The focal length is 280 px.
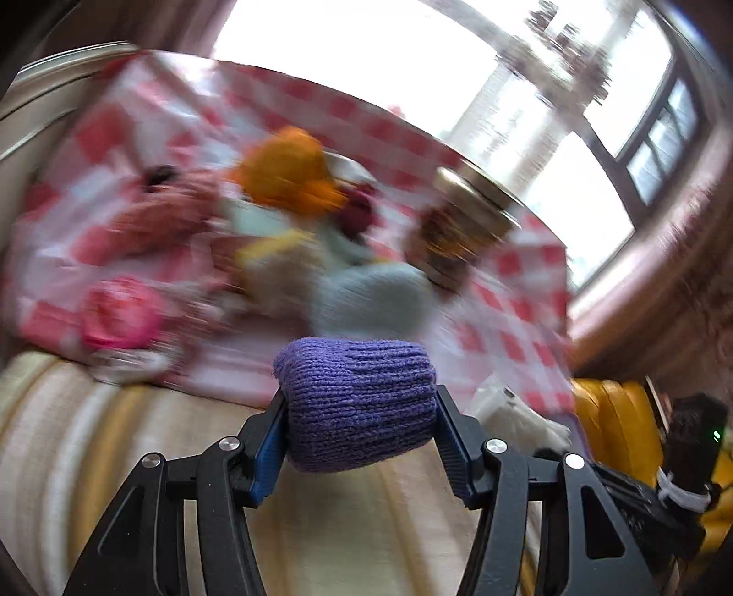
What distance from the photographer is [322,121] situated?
471mm

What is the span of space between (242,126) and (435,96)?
509 mm

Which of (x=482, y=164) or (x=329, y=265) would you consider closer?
(x=329, y=265)

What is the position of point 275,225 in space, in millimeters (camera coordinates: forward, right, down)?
(229, -76, -77)

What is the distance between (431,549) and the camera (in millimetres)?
121

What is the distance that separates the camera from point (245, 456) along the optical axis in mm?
65

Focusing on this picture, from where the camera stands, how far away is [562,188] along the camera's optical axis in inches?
26.19

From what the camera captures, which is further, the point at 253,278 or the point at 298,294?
the point at 298,294

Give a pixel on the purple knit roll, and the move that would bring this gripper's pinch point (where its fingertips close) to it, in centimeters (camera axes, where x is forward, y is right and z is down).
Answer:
[358, 404], offset (-5.0, -0.1, -0.8)

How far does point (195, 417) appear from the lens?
0.13 m

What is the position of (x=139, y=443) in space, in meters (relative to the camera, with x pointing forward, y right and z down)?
(0.095, -0.109, 0.063)

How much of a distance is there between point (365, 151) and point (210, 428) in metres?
0.57

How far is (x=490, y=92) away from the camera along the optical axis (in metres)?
0.52

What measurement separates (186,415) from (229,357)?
2.32 inches

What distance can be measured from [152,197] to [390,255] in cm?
29.1

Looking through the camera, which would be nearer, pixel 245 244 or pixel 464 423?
pixel 464 423

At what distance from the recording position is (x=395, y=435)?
83 millimetres

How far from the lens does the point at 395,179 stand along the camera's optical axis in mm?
568
